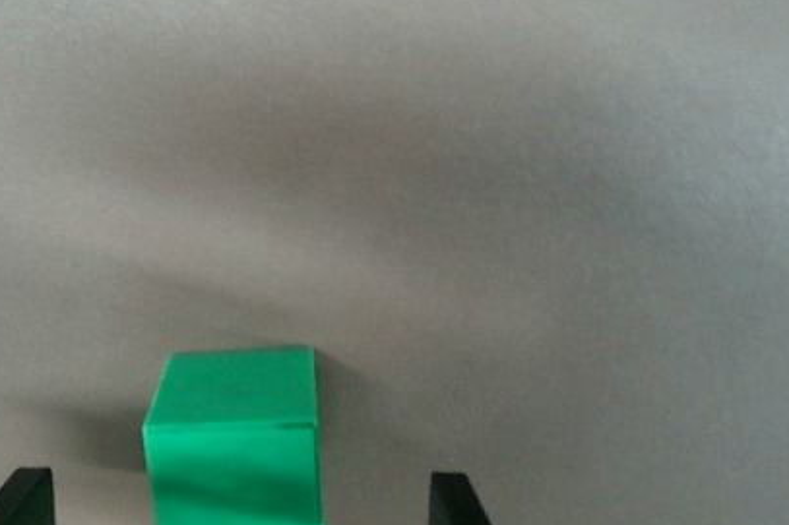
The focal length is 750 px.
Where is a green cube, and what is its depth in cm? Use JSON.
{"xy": [229, 431], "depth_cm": 13.8}
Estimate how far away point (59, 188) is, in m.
0.163
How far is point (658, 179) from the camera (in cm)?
16.0
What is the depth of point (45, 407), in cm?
17.8
